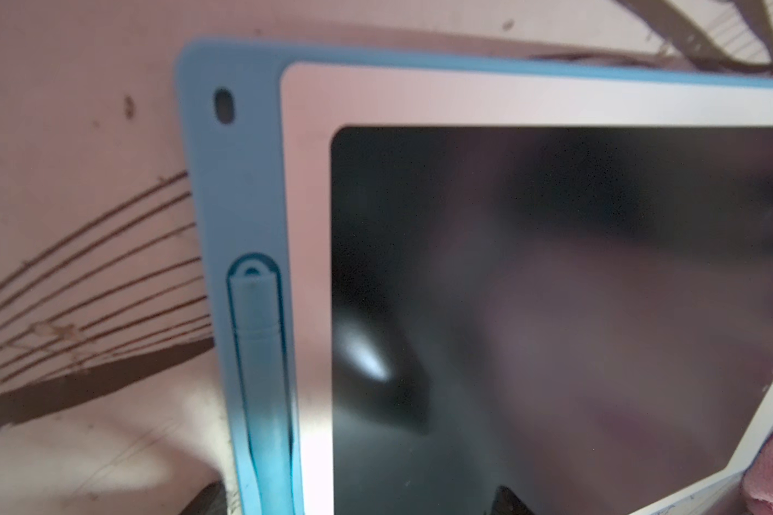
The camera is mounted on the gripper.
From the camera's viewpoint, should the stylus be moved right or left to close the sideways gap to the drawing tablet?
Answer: right
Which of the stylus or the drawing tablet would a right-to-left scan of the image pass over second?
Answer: the stylus
